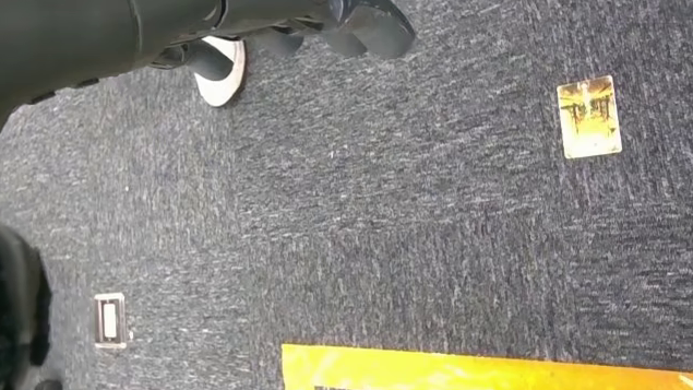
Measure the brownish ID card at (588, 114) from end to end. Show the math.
Physical size ~ 8.6 cm
Opposite edges: (584, 81), (593, 155)
Size in the image = sqrt((593 - 584)**2 + (155 - 81)**2) = 75 px
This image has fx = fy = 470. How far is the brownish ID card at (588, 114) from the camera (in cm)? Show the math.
Distance = focal length * physical size / size in the image = 470 * 8.6 / 75 = 53.9 cm
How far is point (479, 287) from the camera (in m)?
0.590
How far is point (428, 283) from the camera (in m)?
0.631
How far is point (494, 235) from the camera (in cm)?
58.2
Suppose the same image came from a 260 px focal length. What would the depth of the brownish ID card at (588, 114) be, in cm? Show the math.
Distance = focal length * physical size / size in the image = 260 * 8.6 / 75 = 29.8 cm
